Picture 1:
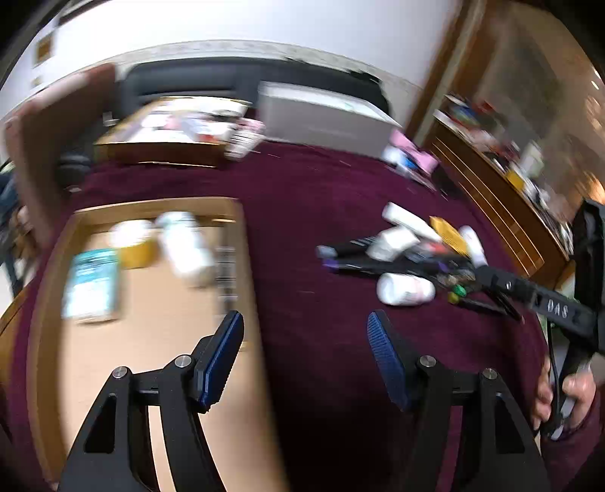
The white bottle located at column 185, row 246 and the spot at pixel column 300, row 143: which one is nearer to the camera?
the white bottle located at column 185, row 246
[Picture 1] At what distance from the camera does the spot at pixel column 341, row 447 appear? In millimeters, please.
It's roughly 142 mm from the lens.
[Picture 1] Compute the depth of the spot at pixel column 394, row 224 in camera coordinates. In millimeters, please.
Somewhere near 332 mm.
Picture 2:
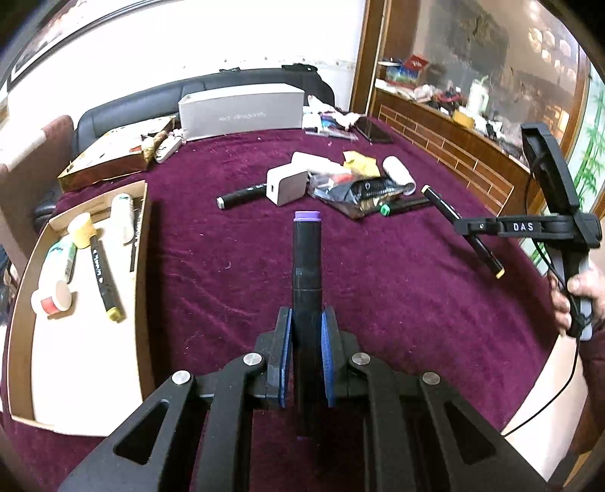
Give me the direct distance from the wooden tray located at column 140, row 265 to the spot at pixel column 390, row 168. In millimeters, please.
That's roughly 394 mm.
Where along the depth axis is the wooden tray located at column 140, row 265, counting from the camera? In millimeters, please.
Maybe 181 mm.
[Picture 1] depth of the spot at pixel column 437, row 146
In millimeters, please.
Maybe 1149 mm.
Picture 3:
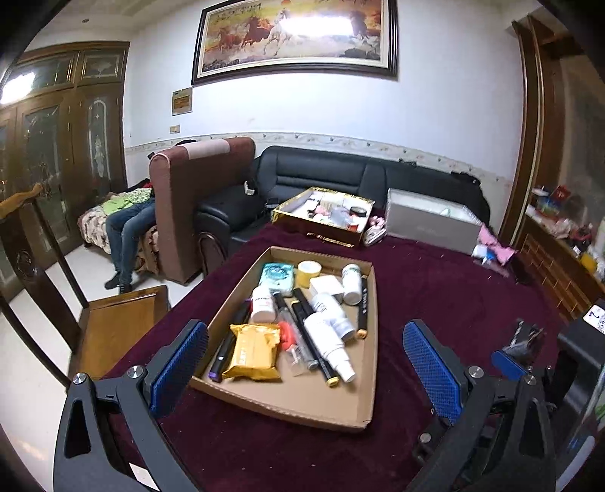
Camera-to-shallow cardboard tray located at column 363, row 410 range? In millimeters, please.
Roughly 202 mm.
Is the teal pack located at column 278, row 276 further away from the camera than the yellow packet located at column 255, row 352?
Yes
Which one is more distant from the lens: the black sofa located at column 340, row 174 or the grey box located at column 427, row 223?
The black sofa lies farther out.
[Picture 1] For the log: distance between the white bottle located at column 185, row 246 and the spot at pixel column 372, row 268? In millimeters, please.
Somewhere around 194 mm.
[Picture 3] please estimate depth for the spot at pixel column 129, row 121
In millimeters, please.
The camera is 2009 mm from the spot at pixel column 129, row 121.
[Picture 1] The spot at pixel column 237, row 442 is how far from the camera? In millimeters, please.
128 mm from the camera.
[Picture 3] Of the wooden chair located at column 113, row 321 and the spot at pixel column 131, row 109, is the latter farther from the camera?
Yes
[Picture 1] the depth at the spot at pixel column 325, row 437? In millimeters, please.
It's roughly 146 mm from the lens.
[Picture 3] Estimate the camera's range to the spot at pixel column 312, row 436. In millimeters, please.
Depth: 189 mm.
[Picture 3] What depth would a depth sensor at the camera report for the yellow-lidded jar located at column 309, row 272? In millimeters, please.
389 mm from the camera.
